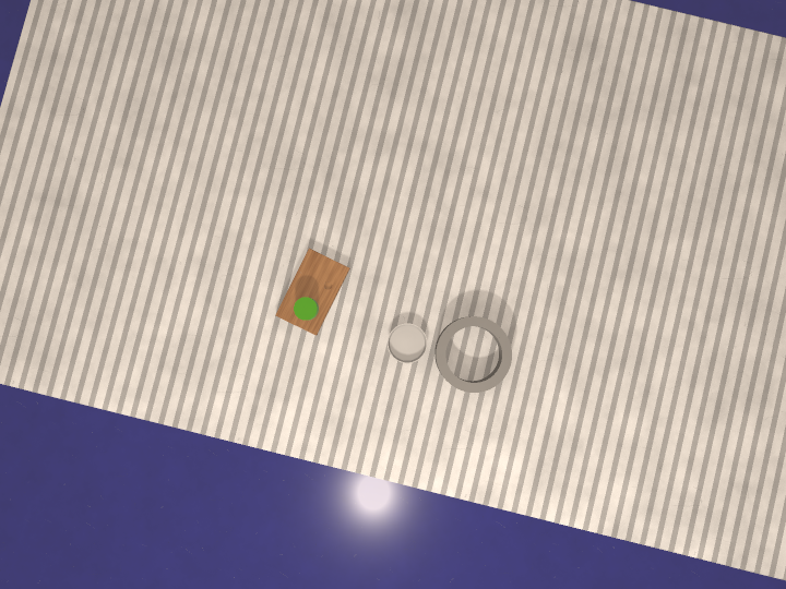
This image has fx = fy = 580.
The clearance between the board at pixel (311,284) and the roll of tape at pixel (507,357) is 15.2 cm.
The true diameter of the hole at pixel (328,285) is 1.1 cm.
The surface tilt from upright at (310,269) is 90°.
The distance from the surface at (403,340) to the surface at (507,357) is 14.2 cm.
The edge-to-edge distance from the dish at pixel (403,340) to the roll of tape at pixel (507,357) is 1.2 cm.
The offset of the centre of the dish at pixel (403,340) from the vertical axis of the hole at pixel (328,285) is 13.5 cm.
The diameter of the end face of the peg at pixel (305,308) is 3.1 cm.
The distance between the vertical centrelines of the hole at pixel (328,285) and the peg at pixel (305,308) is 4.3 cm.
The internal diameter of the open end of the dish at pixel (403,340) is 5.2 cm.
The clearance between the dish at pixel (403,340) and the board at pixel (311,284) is 9.0 cm.
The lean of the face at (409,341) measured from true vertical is 90°.
